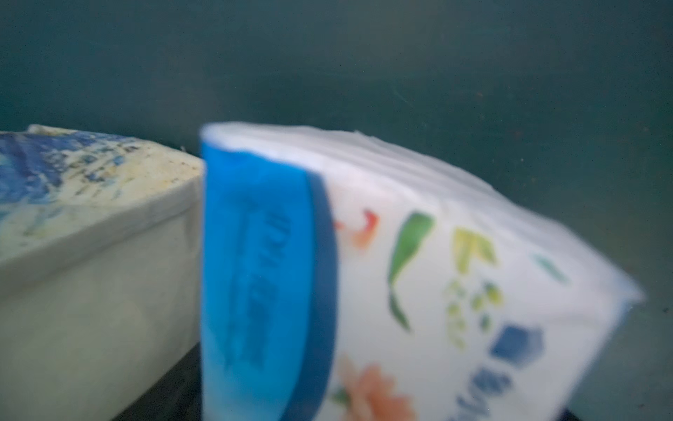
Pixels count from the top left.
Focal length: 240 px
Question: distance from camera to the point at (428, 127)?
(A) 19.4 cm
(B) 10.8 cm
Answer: B

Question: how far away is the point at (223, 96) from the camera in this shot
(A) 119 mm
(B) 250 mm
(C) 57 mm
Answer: A

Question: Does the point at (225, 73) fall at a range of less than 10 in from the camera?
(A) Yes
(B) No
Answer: A

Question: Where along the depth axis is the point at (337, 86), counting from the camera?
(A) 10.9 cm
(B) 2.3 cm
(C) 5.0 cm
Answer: A

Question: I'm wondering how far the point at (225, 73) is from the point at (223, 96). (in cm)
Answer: 1.0 cm

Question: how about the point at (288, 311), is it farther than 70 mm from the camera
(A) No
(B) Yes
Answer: B

